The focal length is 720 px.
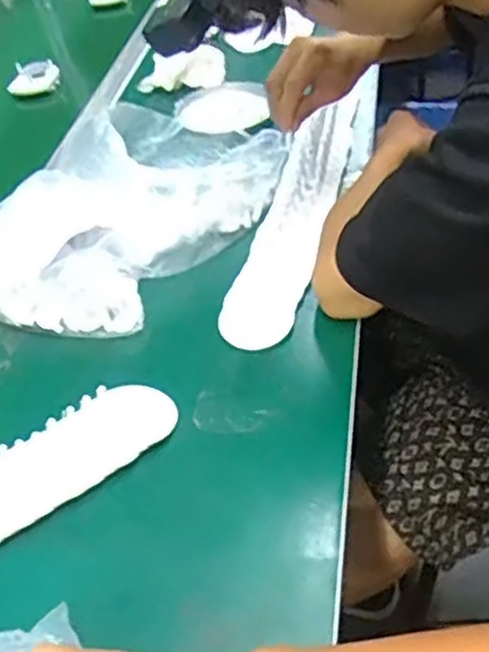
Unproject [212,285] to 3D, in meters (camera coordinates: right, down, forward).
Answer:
(-0.028, -0.037, 0.659)

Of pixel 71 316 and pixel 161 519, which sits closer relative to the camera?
pixel 161 519

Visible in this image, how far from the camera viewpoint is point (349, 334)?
1.942 ft

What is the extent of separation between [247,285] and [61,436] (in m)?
0.216

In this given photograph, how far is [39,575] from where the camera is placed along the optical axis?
47.5 centimetres

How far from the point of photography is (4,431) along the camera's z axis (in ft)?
1.864

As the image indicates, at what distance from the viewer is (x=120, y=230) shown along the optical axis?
2.244ft

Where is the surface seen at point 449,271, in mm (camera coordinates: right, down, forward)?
(153, -41, 527)

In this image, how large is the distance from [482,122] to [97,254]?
1.212ft

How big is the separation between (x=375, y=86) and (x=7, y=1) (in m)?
1.165

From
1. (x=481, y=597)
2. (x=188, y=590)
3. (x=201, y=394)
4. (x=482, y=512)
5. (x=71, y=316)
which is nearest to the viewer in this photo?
(x=188, y=590)

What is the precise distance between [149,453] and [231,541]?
0.312ft

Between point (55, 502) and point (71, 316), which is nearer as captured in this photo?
point (55, 502)

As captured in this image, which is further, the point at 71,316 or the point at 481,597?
the point at 481,597

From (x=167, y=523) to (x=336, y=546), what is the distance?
11.5cm

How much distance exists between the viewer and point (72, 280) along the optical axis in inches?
25.61

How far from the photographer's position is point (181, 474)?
51.1cm

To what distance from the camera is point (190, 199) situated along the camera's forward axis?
0.715m

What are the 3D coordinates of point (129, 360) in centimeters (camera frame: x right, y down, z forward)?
(-9.5, 2.9, 60.2)

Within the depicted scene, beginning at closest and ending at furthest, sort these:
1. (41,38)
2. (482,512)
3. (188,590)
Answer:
(188,590)
(482,512)
(41,38)

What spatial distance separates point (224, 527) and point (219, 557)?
0.069 feet

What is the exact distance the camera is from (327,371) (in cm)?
57.2

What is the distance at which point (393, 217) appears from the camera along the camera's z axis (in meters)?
0.515
